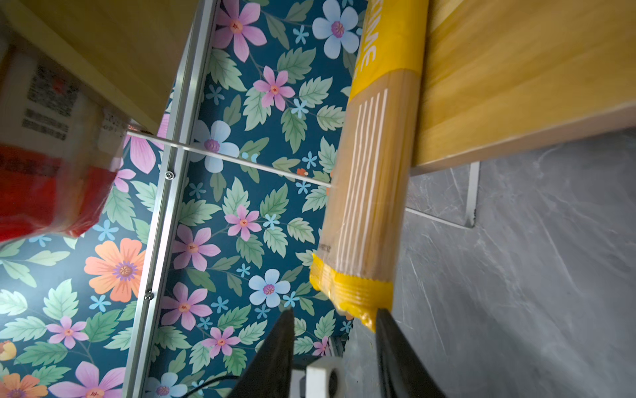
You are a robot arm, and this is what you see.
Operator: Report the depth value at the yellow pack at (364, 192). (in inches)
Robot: That's 4.6 inches.
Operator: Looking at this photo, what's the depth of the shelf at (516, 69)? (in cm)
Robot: Roughly 7.9 centimetres from the viewpoint.
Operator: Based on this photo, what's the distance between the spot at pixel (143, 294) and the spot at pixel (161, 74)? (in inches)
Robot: Just about 15.6 inches.
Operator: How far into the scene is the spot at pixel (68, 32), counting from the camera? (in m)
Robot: 0.090 metres, roughly.
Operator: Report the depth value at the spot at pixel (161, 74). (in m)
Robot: Somewhere near 0.161 metres.
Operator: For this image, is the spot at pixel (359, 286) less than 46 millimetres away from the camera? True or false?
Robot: false
